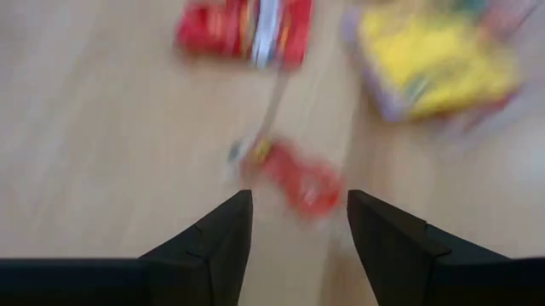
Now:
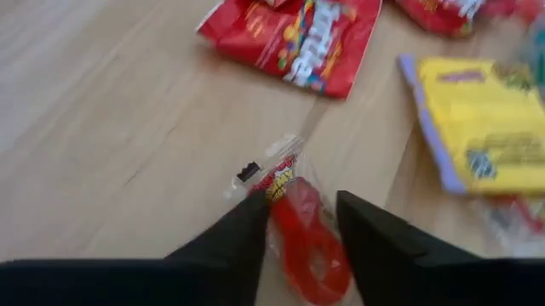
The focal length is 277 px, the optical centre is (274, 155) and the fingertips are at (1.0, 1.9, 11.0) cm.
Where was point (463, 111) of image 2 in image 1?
[398, 52]
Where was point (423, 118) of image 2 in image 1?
[367, 66]
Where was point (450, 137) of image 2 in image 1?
[390, 74]
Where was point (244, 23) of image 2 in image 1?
[207, 25]
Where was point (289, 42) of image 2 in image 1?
[245, 33]
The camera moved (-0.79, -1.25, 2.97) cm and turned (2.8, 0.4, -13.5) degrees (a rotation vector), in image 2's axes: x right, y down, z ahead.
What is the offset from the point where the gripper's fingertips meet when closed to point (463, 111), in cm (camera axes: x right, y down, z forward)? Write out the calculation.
Match in image 1: (398, 52)
Lens distortion: small
Without the rotation = (398, 52) rotated by (-2.8, -0.4, 13.5) degrees = (413, 98)
Disparity in x = 413 − 463 = -50 px
Pixels from centre = 413 − 274 = 139 px
Depth = (focal length × move right − pixels from centre × move ahead) / disparity = (277 × (-0.79) − 139 × 2.97) / (-50) = (-218.83 − 412.83) / (-50) = -631.66 / (-50) = 12.6 cm
Right of the camera = (x − centre x) × depth / focal length = (463 − 274) × 12.6 / 277 = 8.6 cm
Down from the camera = (y − centre y) × depth / focal length = (111 − 155) × 12.6 / 277 = -2.0 cm
Offset = (right, down, depth) − fingertips = (8.6, -2.0, 12.6) − (1.0, 1.9, 11.0) = (7.6, -3.9, 1.6) cm
Would the fingertips close on that exact spot? no
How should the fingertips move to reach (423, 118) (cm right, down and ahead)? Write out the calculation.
Match in image 1: (367, 66)
Lens distortion: small
Without the rotation = (367, 66) rotated by (-2.8, -0.4, 13.5) degrees = (380, 104)
Disparity in x = 380 − 423 = -43 px
Pixels from centre = 380 − 274 = 106 px
Depth = (focal length × move right − pixels from centre × move ahead) / disparity = (277 × (-0.79) − 106 × 2.97) / (-43) = (-218.83 − 314.82) / (-43) = -533.65 / (-43) = 12.4 cm
Right of the camera = (x − centre x) × depth / focal length = (423 − 274) × 12.4 / 277 = 6.7 cm
Down from the camera = (y − centre y) × depth / focal length = (118 − 155) × 12.4 / 277 = -1.7 cm
Offset = (right, down, depth) − fingertips = (6.7, -1.7, 12.4) − (1.0, 1.9, 11.0) = (5.7, -3.6, 1.4) cm
Would the fingertips close on that exact spot? no
